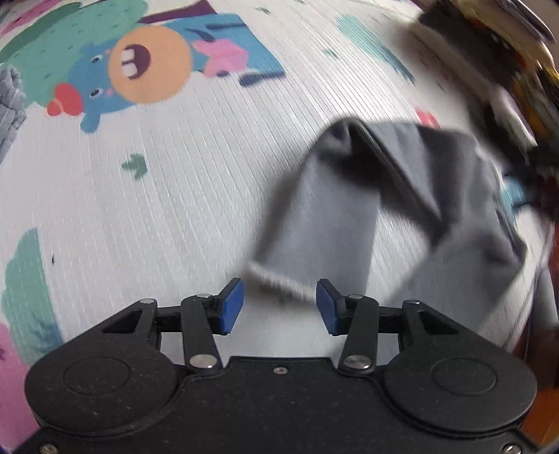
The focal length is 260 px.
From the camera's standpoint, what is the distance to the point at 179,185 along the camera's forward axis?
0.193 meters

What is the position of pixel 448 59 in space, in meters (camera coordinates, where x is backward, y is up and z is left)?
(-0.441, 0.411, -0.415)

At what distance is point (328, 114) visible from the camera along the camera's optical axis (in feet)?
0.859

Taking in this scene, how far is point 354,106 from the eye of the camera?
11.01 inches

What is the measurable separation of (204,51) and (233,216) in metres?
0.215

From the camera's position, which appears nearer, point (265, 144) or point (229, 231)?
point (229, 231)

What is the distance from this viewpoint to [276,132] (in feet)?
0.769

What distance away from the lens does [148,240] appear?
174 millimetres

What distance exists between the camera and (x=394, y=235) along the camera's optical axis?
234 millimetres

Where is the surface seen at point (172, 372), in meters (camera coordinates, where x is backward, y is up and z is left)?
(-0.054, -0.037, 0.027)

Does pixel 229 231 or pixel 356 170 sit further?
pixel 356 170

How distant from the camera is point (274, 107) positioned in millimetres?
244

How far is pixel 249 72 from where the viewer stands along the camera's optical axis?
25.3 centimetres

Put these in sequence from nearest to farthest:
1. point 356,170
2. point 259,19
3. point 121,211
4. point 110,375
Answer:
point 110,375, point 121,211, point 356,170, point 259,19

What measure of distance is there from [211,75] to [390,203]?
0.231 metres

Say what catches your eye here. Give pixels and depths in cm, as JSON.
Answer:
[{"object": "mat", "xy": [156, 196], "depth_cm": 18.6}]

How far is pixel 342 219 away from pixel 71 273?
0.729ft

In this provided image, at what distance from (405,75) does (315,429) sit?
48.4 centimetres
